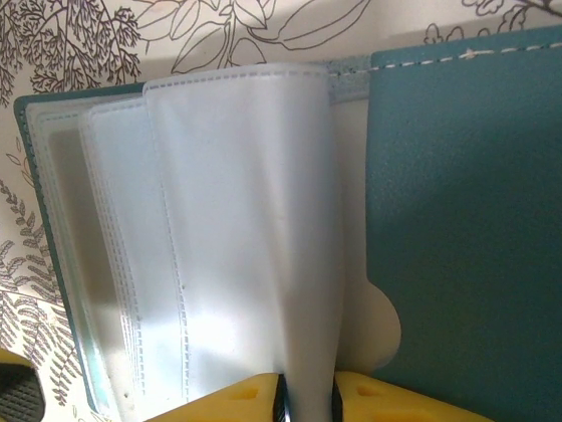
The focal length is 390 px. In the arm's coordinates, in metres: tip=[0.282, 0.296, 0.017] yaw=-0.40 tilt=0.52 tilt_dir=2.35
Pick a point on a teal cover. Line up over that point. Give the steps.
Teal cover: at (495, 141)
Going straight down, the gripper lands at: (308, 390)
Offset right in the picture ≈ 0.035 m
Offset up in the picture ≈ 0.056 m
Picture right, in the arm's axes = (cos(yaw), sin(yaw)) = (cos(-0.40), sin(-0.40)) = (0.921, -0.389)
Picture up, in the arm's axes = (-sin(yaw), cos(yaw)) = (0.389, 0.921)
Move = offset right × picture right + offset up × picture up = 0.035 × (0.921, -0.389) + 0.056 × (0.389, 0.921) = (0.054, 0.038) m
New position = tip + move = (0.282, 0.296) + (0.054, 0.038) = (0.336, 0.334) m
Length of the move = √(0.054² + 0.038²) = 0.066 m
Already lined up (within 0.02 m)? 0.066 ≥ 0.02, so no
